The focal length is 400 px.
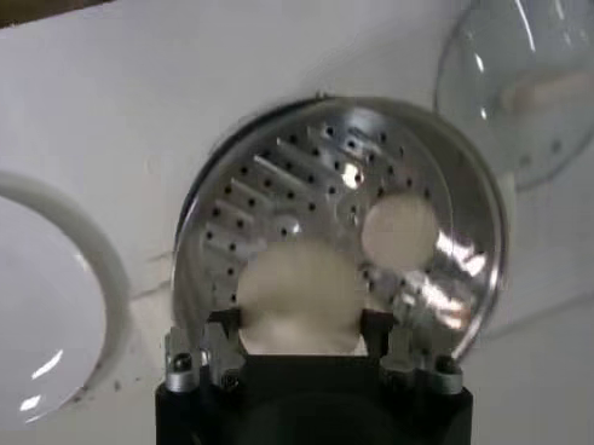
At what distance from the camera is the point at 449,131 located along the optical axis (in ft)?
1.043

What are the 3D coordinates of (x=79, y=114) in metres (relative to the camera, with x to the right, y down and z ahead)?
(-0.246, -0.122, 0.435)

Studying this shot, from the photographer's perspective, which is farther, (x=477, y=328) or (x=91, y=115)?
(x=91, y=115)

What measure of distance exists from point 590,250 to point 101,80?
781 mm

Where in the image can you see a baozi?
[300, 301]

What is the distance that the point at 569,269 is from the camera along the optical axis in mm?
679

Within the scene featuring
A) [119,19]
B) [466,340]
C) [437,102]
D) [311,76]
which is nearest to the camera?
[466,340]

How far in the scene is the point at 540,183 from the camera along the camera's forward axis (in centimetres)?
60.9

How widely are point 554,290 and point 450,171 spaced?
1.486 feet

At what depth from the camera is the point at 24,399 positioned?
492mm

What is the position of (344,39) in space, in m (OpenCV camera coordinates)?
(0.057, -0.224, 0.486)

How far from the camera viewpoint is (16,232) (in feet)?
1.454

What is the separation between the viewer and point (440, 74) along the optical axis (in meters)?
0.527

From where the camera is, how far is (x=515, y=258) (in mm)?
645

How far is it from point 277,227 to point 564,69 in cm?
48.8

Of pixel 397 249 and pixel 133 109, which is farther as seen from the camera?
pixel 133 109

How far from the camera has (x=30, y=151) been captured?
0.433m

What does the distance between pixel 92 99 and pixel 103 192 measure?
0.349ft
